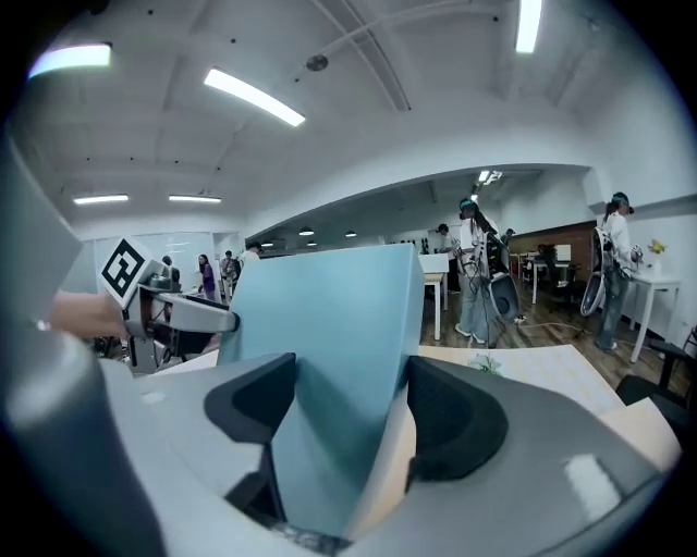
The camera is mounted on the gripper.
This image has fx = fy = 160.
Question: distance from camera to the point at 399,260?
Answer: 9.4 cm.

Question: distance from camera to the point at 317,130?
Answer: 244.9 cm.

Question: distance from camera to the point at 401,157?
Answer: 208.3 cm.

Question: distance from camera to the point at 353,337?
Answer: 8.9 cm.

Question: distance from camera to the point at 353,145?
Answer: 240.1 cm.

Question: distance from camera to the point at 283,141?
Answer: 265.5 cm.

